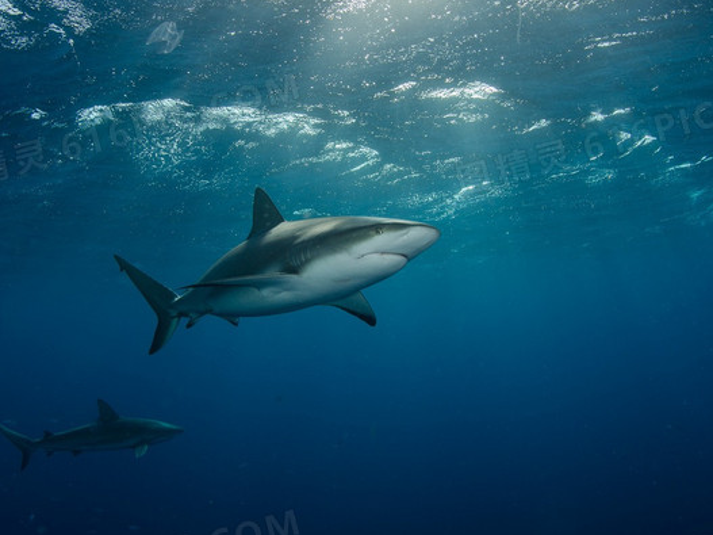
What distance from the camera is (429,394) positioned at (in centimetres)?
7336

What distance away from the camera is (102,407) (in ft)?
29.5

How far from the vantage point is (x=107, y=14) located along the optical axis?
975 cm

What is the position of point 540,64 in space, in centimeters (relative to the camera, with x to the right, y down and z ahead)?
(500, -549, 1169)

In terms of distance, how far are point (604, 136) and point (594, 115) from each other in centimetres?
213

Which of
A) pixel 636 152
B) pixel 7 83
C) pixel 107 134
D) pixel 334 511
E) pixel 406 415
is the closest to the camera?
pixel 7 83

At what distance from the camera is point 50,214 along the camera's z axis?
22.9m

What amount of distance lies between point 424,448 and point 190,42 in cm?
3175

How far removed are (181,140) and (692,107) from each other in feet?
56.4

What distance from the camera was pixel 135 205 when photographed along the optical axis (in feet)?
73.0

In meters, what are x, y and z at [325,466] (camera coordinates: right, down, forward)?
(-1.96, 13.80, 32.78)

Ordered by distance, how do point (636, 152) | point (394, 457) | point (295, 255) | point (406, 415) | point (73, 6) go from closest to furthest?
point (295, 255), point (73, 6), point (636, 152), point (394, 457), point (406, 415)

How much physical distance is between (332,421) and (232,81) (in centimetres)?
5363

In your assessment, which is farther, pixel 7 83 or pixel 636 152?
pixel 636 152

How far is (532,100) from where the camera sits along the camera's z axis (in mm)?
13668

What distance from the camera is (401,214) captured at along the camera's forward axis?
2623 centimetres

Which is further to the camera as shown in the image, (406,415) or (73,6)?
(406,415)

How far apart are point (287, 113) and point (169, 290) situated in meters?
10.6

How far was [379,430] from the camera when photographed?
49.2m

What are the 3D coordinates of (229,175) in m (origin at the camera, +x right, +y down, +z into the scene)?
(-5.06, -3.78, 19.07)

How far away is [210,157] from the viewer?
679 inches

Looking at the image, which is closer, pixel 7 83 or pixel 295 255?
pixel 295 255

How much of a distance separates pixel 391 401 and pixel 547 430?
131 ft
